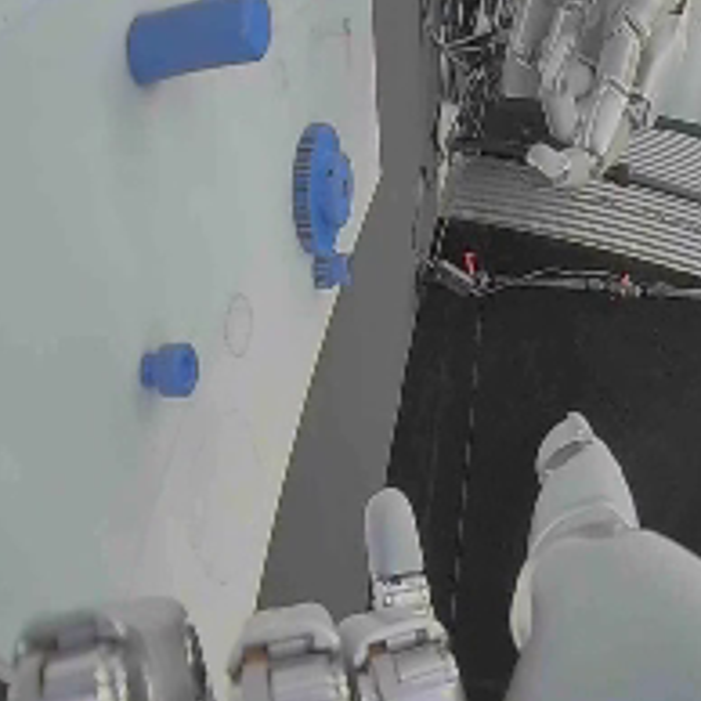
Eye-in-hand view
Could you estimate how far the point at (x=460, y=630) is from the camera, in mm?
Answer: approx. 670 mm
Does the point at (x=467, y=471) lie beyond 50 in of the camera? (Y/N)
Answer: N
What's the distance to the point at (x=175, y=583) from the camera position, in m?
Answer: approx. 0.179 m
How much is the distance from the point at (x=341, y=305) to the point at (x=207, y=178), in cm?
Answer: approx. 21.4 cm
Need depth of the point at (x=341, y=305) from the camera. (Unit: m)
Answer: approx. 0.397 m
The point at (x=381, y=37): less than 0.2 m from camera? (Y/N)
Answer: N
